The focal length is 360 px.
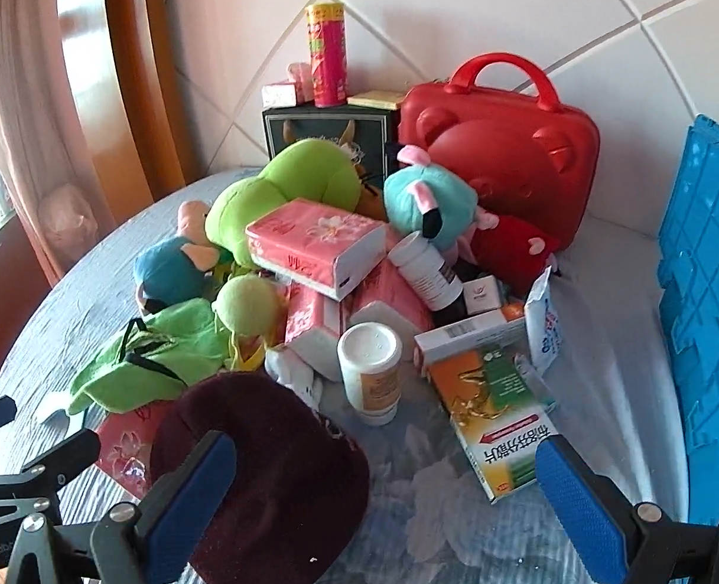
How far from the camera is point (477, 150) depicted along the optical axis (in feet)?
1.479

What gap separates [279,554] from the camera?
0.694 ft

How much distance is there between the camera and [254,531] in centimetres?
21.8

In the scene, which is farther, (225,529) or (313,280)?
(313,280)

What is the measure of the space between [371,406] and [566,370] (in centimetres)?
22.9

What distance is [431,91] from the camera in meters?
0.459

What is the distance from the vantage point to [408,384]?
37.1 cm

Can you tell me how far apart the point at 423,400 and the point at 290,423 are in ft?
0.499

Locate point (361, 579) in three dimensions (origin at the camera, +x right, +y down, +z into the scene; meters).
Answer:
(-0.002, 0.233, 0.228)

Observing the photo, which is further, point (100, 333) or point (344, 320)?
point (100, 333)

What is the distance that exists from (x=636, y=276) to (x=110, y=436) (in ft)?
2.440

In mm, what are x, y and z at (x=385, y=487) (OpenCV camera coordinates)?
(22, 174, 292)

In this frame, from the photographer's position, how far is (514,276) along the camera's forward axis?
416mm

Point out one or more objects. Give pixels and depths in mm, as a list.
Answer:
- tall pink can (327,55): 545 mm
- orange-green box (495,415): 294 mm
- white bottle (372,372): 273 mm
- dark box (324,129): 634 mm
- red case (501,149): 434 mm
- maroon beanie (264,480): 240 mm

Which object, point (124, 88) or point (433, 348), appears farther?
point (124, 88)

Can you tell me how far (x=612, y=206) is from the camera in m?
0.601

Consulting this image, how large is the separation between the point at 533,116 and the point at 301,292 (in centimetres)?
37.2

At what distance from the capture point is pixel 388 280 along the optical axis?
0.368m
